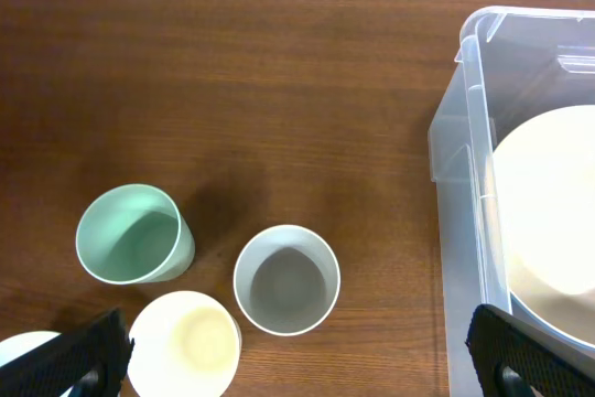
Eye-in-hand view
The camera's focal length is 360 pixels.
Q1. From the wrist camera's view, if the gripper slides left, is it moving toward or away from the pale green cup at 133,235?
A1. toward

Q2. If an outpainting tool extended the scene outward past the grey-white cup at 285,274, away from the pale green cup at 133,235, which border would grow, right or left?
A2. right

